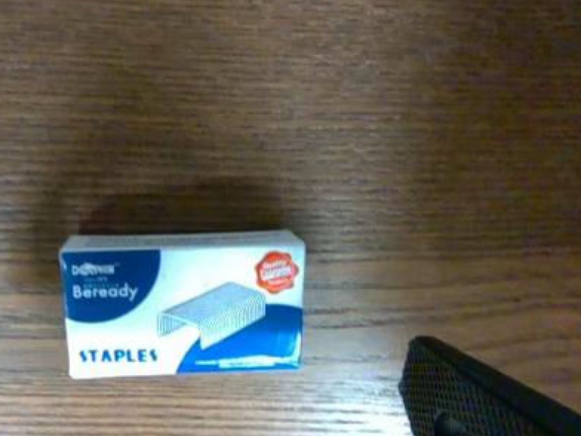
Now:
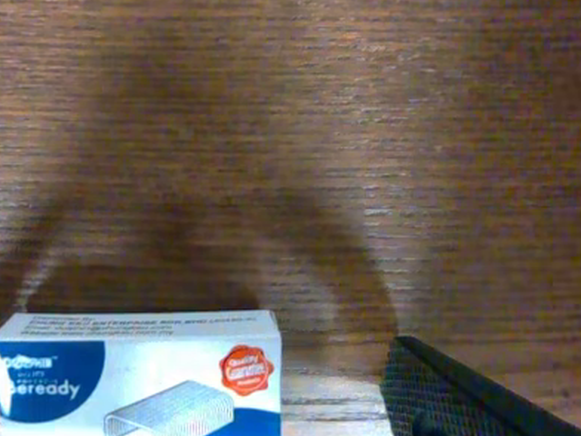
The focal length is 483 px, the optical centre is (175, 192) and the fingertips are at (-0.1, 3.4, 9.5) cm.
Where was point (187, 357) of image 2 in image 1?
[228, 262]
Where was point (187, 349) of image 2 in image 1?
[229, 255]
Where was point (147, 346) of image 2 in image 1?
[196, 253]
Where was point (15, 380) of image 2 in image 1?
[81, 285]
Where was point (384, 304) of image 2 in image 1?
[379, 227]
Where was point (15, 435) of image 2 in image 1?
[79, 333]
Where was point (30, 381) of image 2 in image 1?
[94, 286]
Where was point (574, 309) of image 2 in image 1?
[525, 230]
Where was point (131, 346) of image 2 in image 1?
[182, 253]
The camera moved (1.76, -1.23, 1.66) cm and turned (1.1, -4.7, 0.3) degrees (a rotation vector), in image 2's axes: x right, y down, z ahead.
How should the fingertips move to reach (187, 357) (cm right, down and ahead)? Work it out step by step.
Match in image 1: (228, 262)
Lens distortion: small
With the camera's turn undone = (228, 262) rotated by (-1.1, 4.7, -0.3) degrees = (269, 272)
Disparity in y = 272 - 357 = -85 px
Pixels from centre = 272 - 192 = 80 px
Depth = (focal length * move down - pixels from centre * move ahead) / disparity = (483 * (-1.23) - 80 * 1.66) / (-85) = (-594.09 - 132.8) / (-85) = -726.89 / (-85) = 8.6 cm
Right of the camera = (x - centre x) * depth / focal length = (187 - 175) * 8.6 / 483 = 0.2 cm
Down from the camera = (y - centre y) * depth / focal length = (357 - 192) * 8.6 / 483 = 2.9 cm
Offset = (right, down, depth) - fingertips = (0.2, 2.9, 8.6) - (-0.1, 3.4, 9.5) = (0.3, -0.5, -0.9) cm
Between the fingers? yes
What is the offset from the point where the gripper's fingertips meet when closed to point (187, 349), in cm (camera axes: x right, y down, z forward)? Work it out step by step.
Match in image 1: (229, 255)
Lens distortion: small
With the camera's turn undone = (229, 255) rotated by (-1.1, 4.7, -0.3) degrees = (270, 265)
Disparity in y = 265 - 349 = -84 px
Pixels from centre = 265 - 192 = 73 px
Depth = (focal length * move down - pixels from centre * move ahead) / disparity = (483 * (-1.23) - 73 * 1.66) / (-84) = (-594.09 - 121.18) / (-84) = -715.27 / (-84) = 8.5 cm
Right of the camera = (x - centre x) * depth / focal length = (187 - 175) * 8.5 / 483 = 0.2 cm
Down from the camera = (y - centre y) * depth / focal length = (349 - 192) * 8.5 / 483 = 2.8 cm
Offset = (right, down, depth) - fingertips = (0.2, 2.8, 8.5) - (-0.1, 3.4, 9.5) = (0.3, -0.6, -1.0) cm
Between the fingers? yes
